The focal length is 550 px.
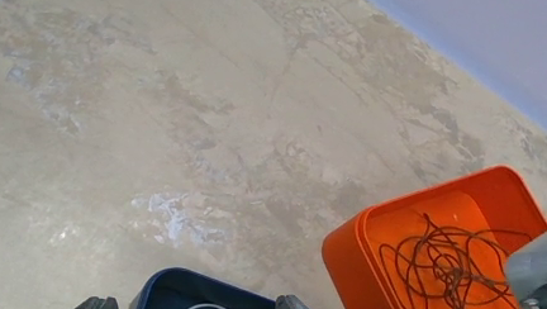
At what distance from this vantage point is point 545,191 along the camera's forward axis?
587mm

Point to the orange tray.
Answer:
[369,242]

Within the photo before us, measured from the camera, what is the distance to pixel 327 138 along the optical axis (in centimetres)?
50.4

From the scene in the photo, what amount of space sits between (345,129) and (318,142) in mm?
34

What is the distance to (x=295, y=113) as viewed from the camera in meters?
0.503

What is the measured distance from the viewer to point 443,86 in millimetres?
601

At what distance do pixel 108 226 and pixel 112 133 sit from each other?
0.254 feet

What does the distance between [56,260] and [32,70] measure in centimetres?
15.6

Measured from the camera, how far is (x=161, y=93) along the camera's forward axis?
456mm

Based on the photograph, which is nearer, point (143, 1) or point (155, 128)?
point (155, 128)

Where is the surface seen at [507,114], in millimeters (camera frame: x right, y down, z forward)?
(251, -41, 621)

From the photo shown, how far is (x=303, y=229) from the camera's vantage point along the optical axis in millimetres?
449

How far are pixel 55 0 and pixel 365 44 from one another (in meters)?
0.303

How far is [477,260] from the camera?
1.657ft

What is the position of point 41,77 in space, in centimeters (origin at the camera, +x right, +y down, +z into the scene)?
(-18.2, -6.0, 41.8)

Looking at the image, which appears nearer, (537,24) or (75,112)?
(75,112)

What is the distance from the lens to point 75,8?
0.462 meters

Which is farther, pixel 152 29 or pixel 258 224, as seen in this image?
pixel 152 29
